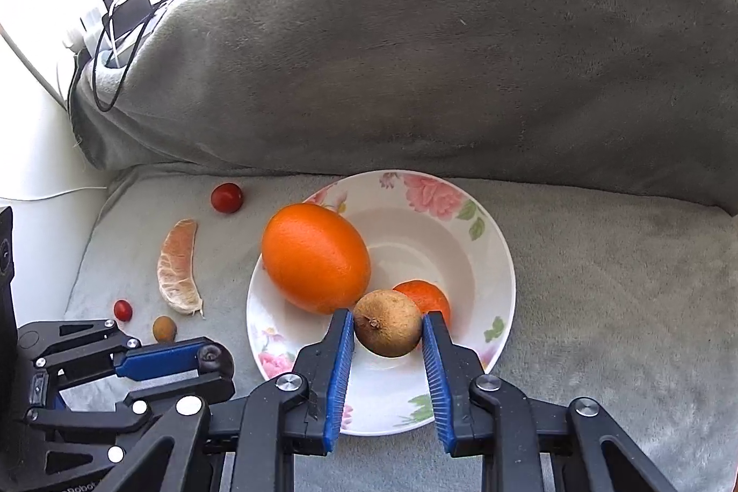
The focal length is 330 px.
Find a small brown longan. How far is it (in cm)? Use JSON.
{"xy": [165, 328], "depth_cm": 25.1}
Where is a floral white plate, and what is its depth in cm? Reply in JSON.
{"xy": [490, 268], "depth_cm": 19.2}
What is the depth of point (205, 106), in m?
0.216
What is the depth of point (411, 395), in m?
0.174
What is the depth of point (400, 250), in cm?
23.6
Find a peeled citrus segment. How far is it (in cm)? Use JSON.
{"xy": [178, 268], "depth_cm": 28.3}
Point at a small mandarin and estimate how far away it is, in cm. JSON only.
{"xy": [428, 297], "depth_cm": 18.5}
